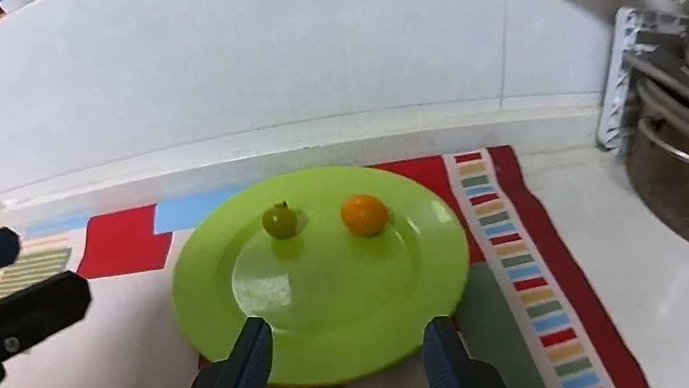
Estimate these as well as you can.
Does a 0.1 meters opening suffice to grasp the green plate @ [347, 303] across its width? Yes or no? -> no
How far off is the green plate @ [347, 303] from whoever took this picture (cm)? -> 28 centimeters
